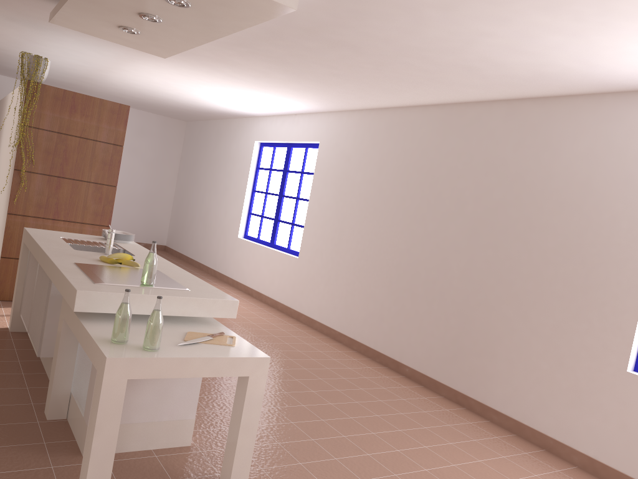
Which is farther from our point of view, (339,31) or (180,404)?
(339,31)

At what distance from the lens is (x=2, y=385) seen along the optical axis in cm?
325

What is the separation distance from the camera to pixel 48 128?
5.03 m

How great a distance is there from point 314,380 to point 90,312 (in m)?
2.14

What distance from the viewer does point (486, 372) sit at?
14.2ft

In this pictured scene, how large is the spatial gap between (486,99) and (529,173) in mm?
777

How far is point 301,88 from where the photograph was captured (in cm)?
553

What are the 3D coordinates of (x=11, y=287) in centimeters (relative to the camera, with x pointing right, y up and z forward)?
(-282, -44, 506)

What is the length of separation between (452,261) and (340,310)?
1.61 meters

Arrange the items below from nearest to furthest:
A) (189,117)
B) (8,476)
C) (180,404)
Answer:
(8,476) → (180,404) → (189,117)

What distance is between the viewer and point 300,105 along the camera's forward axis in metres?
6.46

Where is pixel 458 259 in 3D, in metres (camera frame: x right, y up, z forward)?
(1.18, -0.17, 4.70)

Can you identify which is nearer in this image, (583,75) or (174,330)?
(174,330)

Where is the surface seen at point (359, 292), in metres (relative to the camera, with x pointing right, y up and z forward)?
(0.42, -0.54, 5.71)

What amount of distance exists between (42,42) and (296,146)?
3.12 m

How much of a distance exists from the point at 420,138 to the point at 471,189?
2.81 ft

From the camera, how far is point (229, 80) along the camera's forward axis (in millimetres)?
5771

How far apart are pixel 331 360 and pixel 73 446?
275cm

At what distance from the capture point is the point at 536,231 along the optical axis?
162 inches

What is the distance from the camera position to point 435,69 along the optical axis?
157 inches

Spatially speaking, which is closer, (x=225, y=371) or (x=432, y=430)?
(x=225, y=371)

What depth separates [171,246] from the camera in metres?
10.4

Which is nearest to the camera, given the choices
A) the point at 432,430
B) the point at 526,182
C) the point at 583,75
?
the point at 583,75
